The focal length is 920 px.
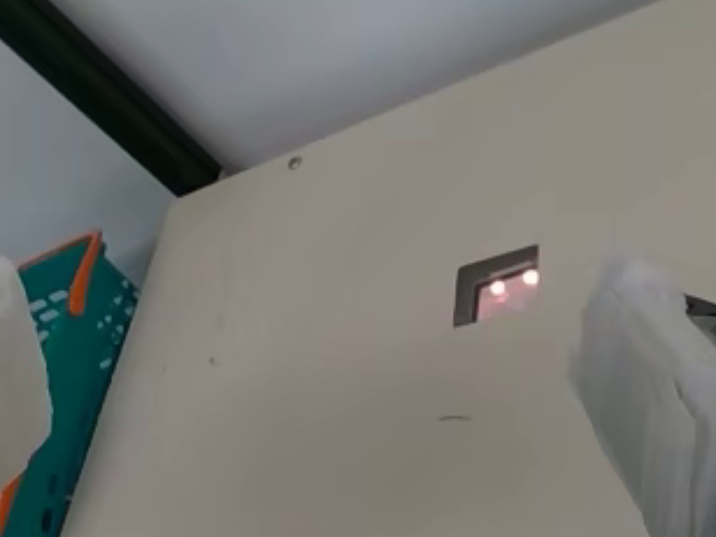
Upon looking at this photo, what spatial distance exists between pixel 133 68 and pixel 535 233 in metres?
0.449

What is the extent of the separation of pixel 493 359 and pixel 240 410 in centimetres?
21.7

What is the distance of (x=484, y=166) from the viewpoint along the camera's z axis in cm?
68.1

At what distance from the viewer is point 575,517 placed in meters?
0.478

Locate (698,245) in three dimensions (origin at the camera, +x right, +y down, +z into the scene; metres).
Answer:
(0.198, -0.013, 0.530)

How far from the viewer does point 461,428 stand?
55.7 cm

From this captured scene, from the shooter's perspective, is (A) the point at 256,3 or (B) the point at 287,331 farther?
(A) the point at 256,3

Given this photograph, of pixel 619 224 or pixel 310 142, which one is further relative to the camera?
pixel 310 142

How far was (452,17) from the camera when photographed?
2.532 ft

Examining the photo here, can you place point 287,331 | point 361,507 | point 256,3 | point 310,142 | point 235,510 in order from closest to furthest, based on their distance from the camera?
point 361,507 < point 235,510 < point 287,331 < point 256,3 < point 310,142

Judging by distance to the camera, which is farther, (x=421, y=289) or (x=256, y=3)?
(x=256, y=3)

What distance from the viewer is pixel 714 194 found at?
544 millimetres

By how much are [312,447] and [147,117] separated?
0.404 meters

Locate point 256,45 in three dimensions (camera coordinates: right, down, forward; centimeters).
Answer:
(-9.0, -19.8, 82.8)

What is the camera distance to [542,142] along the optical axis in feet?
2.157

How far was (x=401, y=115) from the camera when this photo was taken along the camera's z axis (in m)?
0.781

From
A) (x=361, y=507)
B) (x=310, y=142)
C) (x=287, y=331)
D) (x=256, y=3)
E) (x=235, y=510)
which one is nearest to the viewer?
(x=361, y=507)

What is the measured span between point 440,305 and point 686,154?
0.186 metres

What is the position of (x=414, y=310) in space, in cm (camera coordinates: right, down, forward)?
(4.0, 3.0, 63.9)

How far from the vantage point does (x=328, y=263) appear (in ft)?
2.381

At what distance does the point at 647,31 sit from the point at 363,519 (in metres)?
0.397

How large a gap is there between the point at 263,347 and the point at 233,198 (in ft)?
0.655

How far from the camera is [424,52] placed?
0.803 m
